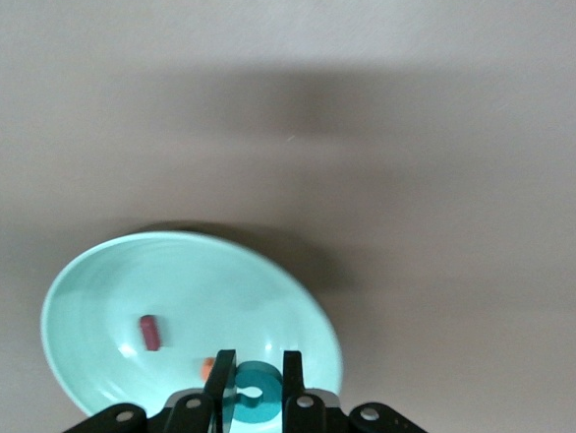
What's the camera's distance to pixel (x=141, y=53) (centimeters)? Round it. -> approximately 20 cm
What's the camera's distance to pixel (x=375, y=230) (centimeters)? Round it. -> approximately 22 cm
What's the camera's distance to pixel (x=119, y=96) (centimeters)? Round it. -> approximately 20 cm
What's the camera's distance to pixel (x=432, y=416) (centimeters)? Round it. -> approximately 28 cm
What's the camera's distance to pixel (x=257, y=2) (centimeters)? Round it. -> approximately 18 cm
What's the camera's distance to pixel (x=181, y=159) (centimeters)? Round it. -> approximately 22 cm
